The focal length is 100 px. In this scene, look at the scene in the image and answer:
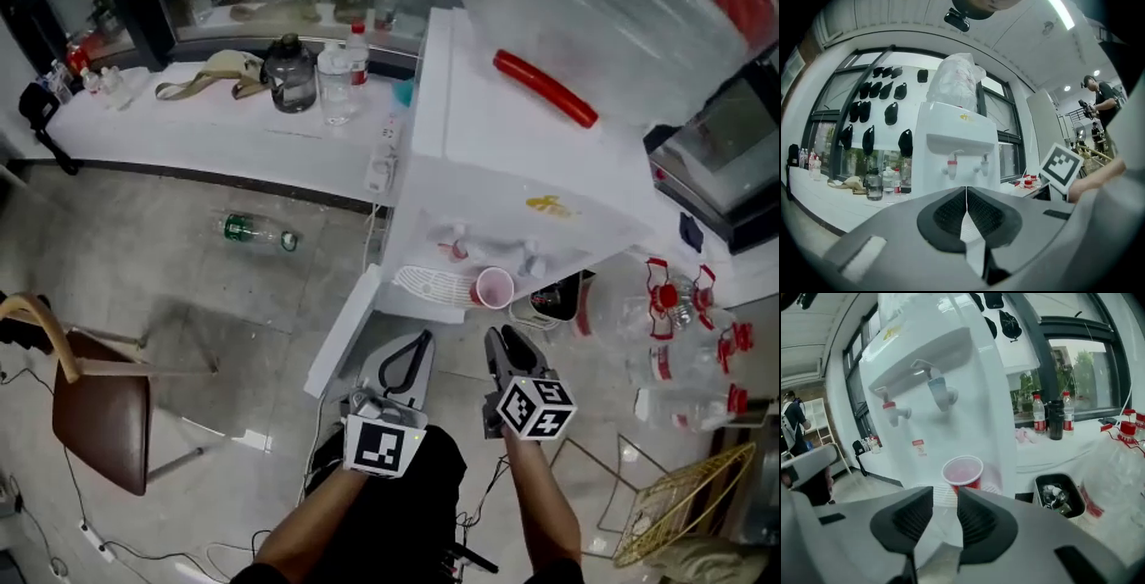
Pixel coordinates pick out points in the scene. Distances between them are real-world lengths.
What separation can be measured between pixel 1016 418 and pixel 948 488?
0.736 metres

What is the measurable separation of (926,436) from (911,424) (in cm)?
4.6

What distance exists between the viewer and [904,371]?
0.162 m

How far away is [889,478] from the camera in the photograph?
0.978 metres

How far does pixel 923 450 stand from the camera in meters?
0.231

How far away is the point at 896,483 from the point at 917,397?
1.164 m

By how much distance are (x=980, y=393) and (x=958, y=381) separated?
44mm

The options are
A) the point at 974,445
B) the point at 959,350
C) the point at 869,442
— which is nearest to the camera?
the point at 959,350

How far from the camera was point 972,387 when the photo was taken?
16.0 centimetres

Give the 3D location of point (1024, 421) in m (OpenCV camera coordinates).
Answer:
(0.429, -0.113, 0.678)

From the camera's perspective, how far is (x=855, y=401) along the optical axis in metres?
1.150

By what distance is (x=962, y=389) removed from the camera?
0.166 meters

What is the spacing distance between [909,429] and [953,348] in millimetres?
189

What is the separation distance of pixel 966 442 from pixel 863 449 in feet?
6.370

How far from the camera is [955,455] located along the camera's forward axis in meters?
0.215

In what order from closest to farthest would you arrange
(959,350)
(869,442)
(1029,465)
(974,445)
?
(959,350) → (974,445) → (1029,465) → (869,442)

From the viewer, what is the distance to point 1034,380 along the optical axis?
621 millimetres

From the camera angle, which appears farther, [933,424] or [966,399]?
[933,424]

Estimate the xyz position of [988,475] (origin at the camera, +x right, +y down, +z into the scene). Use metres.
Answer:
(0.056, 0.077, 0.210)

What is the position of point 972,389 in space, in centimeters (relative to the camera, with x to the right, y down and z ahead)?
(1.8, -8.0, 16.2)

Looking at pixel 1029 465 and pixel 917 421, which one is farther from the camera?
pixel 1029 465

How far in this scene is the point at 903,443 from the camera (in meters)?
0.237
